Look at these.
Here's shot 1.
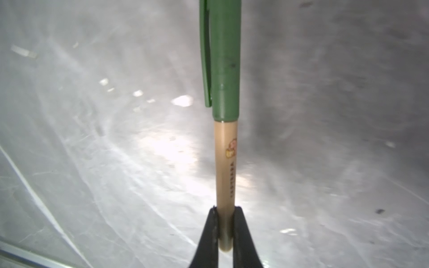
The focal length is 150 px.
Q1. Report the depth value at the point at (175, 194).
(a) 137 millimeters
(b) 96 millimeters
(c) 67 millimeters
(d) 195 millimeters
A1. a

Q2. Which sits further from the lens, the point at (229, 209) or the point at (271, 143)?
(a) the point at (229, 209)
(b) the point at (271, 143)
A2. b

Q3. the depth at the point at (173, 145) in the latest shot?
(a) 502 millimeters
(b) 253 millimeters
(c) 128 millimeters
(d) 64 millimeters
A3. c

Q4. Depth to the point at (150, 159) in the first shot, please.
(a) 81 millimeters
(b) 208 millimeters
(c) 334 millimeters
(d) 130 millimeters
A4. d

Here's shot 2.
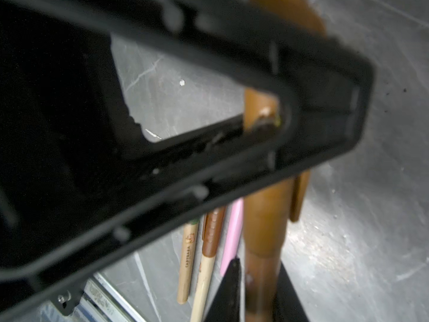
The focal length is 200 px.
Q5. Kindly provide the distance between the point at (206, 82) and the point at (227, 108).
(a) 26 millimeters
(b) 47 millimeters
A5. a

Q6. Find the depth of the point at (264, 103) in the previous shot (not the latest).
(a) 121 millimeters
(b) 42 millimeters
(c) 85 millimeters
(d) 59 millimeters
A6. a

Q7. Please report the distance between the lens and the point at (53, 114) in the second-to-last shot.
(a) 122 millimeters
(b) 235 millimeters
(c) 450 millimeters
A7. a

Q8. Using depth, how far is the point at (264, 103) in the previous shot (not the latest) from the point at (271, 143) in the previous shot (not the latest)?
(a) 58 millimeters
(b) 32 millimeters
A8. b

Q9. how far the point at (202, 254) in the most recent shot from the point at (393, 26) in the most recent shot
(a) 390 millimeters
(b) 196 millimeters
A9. b

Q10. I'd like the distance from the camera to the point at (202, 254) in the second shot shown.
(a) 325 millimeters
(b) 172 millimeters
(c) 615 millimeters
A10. b

